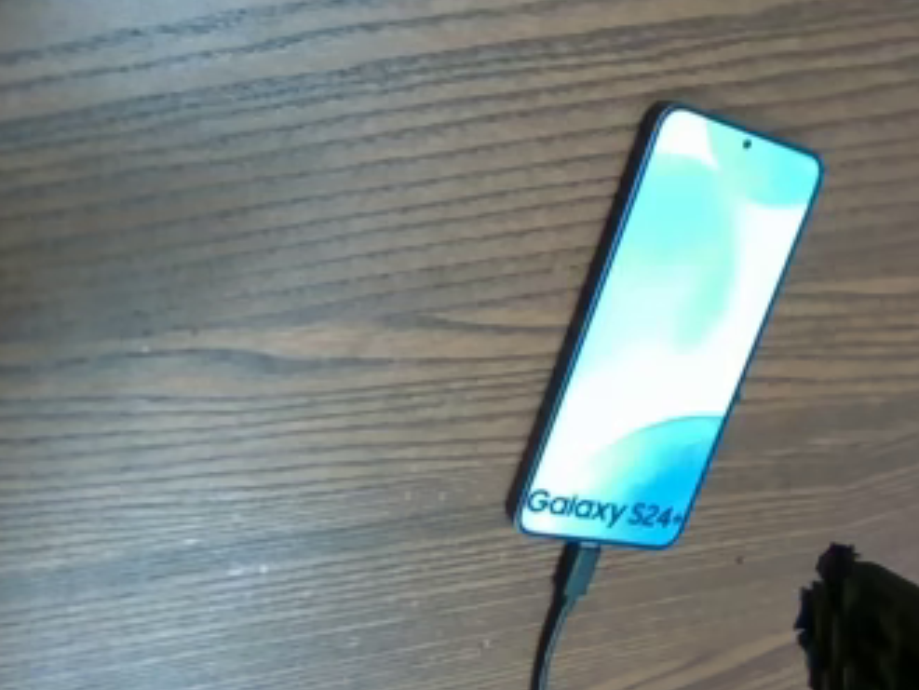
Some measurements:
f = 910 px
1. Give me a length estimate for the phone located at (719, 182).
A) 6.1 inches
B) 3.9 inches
A
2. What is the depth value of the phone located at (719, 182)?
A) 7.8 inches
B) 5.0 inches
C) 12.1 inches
C
